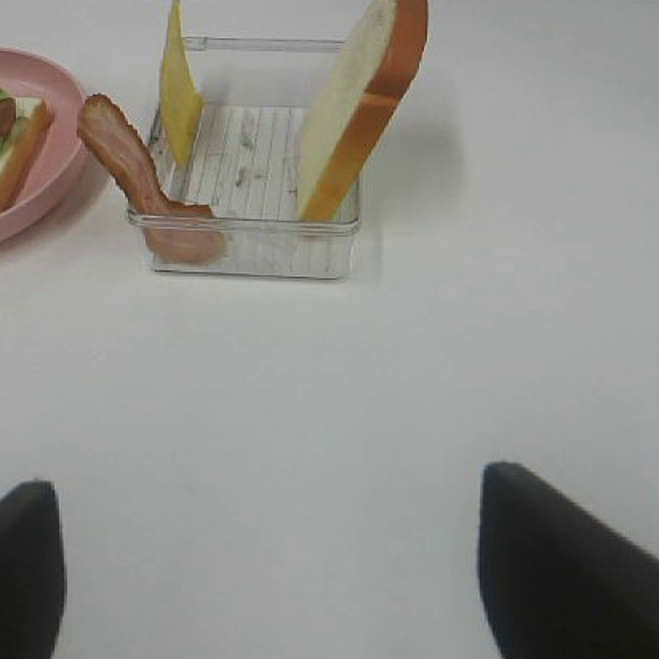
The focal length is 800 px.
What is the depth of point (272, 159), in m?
0.552
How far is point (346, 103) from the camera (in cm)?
45.0
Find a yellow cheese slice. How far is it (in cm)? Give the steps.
Pixel: (179, 96)
Edge pixels: (181, 29), (181, 165)
Size in pixels = 165 - 29 = 136 px
True size ~ 9.0 cm
Distance from the camera = focal length * true size / size in pixels = 800 * 9.0 / 136 = 52.9 cm
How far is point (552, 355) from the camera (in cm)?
43.8
